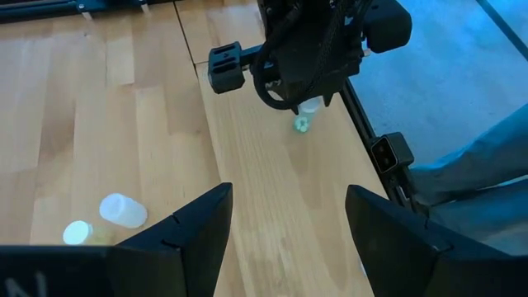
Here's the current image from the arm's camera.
To set a sponge in the opposite half of the image from the white cap @ [76, 235], should the robot put it in the left or right half?
right
Does the white bottle @ [121, 210] appear somewhere other than right of the photo's centre?
yes
